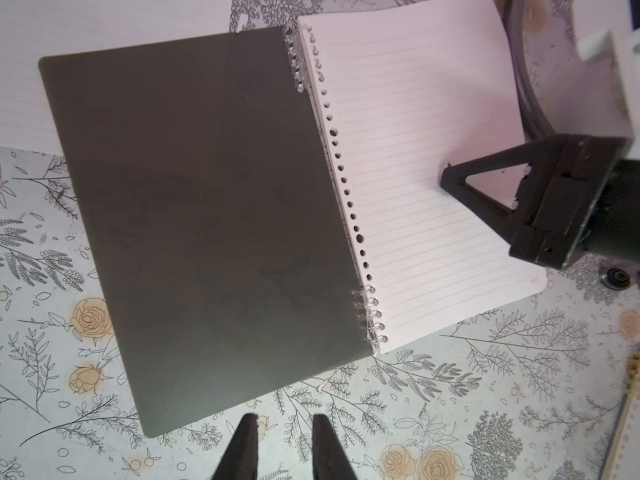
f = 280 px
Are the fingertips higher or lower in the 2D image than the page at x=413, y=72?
lower
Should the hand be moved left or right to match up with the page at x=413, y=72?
right
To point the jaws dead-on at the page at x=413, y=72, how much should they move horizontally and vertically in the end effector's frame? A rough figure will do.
right: 11 cm, then up: 12 cm
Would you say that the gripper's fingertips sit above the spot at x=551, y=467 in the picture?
yes
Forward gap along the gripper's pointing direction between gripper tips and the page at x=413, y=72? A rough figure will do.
23 cm
